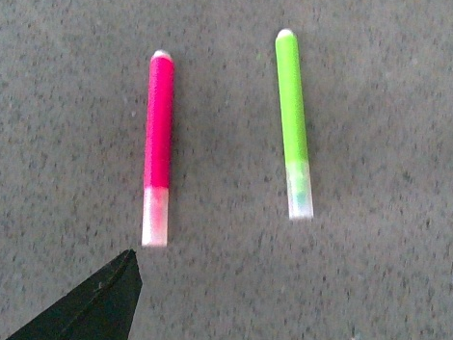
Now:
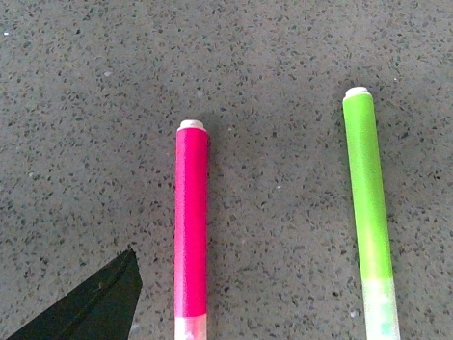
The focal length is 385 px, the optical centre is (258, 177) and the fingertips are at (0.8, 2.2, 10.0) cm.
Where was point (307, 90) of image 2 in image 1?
[252, 36]
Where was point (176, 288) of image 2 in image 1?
[145, 173]
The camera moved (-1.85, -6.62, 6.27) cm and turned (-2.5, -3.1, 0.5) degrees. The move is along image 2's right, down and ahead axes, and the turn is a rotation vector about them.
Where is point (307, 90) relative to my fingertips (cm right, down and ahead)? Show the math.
Match in image 1: (252, 36)
Lens distortion: small
Without the rotation = (252, 36) rotated by (2.5, 3.1, -0.5) degrees = (272, 17)
Shift in y = 17 - 90 = -73 px
Pixels from centre = 17 - 177 = -160 px
Depth = (focal length * move down - pixels from centre * move ahead) / shift = (385 * (-6.62) - (-160) * 6.27) / (-73) = (-2548.7 - (-1003.2)) / (-73) = -1545.5 / (-73) = 21.2 cm
Right of the camera = (x - centre x) * depth / focal length = (307 - 258) * 21.2 / 385 = 2.7 cm
Down from the camera = (y - centre y) * depth / focal length = (90 - 177) * 21.2 / 385 = -4.8 cm
Offset = (right, down, depth) - fingertips = (2.7, -4.8, 21.2) - (0.8, 2.2, 10.0) = (1.9, -7.0, 11.2) cm
Between the fingers? no
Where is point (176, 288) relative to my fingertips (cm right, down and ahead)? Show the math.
Match in image 1: (145, 173)
Lens distortion: small
Without the rotation = (145, 173) rotated by (2.5, 3.1, -0.5) degrees = (167, 157)
Shift in y = 157 - 288 = -131 px
Pixels from centre = 157 - 177 = -20 px
Depth = (focal length * move down - pixels from centre * move ahead) / shift = (385 * (-6.62) - (-20) * 6.27) / (-131) = (-2548.7 - (-125.4)) / (-131) = -2423.3 / (-131) = 18.5 cm
Right of the camera = (x - centre x) * depth / focal length = (176 - 258) * 18.5 / 385 = -3.9 cm
Down from the camera = (y - centre y) * depth / focal length = (288 - 177) * 18.5 / 385 = 5.3 cm
Offset = (right, down, depth) - fingertips = (-3.9, 5.3, 18.5) - (0.8, 2.2, 10.0) = (-4.7, 3.1, 8.5) cm
Between the fingers? no
